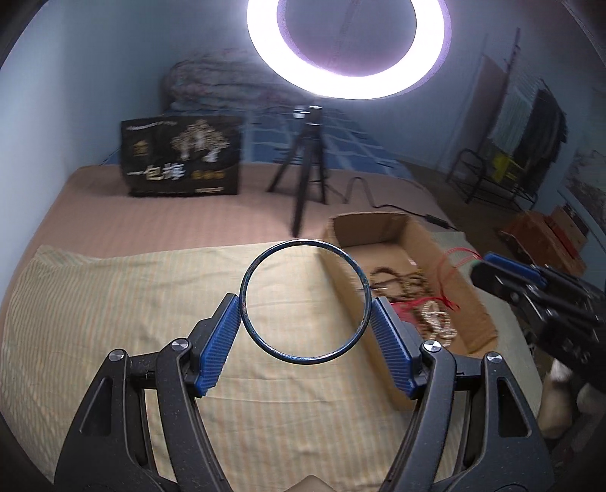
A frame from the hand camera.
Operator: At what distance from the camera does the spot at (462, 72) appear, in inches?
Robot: about 48.9 inches
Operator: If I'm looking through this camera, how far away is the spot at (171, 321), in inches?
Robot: about 8.8 inches
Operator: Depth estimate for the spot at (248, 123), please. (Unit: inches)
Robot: about 31.0 inches
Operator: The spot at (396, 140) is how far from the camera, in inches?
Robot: about 67.1 inches
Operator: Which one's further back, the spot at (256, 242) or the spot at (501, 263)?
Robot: the spot at (256, 242)
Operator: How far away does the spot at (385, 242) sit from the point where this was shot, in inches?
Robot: about 15.4 inches
